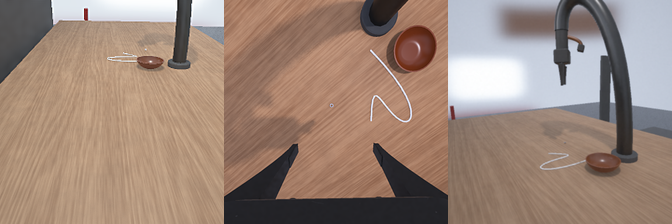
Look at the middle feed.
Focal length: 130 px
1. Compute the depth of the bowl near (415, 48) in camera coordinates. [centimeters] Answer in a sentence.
From the lens, the bowl near (415, 48) is about 35.0 centimeters away.
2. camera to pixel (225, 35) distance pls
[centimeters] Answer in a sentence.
From where the picture was taken, pixel (225, 35) is about 34.1 centimeters away.
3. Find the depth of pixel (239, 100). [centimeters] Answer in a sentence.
The z-distance from the camera to pixel (239, 100) is 37.8 centimeters.
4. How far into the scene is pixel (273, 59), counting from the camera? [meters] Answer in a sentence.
The estimated depth of pixel (273, 59) from the camera is 0.355 meters.
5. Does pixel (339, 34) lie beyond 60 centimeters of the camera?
No.
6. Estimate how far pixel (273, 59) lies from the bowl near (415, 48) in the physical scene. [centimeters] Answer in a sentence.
The real-world distance between the bowl near (415, 48) and pixel (273, 59) is approximately 38.0 centimeters.
